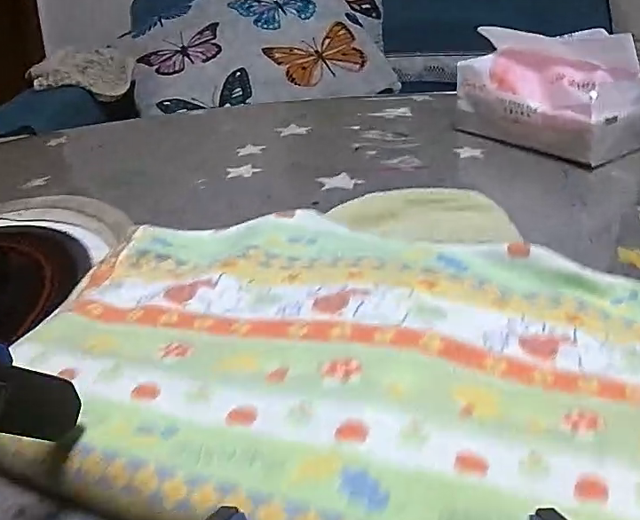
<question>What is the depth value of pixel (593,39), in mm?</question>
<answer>Estimated at 415 millimeters.</answer>
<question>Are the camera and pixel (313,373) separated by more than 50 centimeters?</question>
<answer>no</answer>
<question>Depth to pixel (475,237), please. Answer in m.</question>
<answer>Roughly 0.297 meters from the viewpoint.</answer>
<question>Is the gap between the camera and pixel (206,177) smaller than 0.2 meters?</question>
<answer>no</answer>
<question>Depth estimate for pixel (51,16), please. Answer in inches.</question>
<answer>Looks like 76.9 inches.</answer>
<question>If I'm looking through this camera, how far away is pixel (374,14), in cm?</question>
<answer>It's about 173.5 centimeters away.</answer>
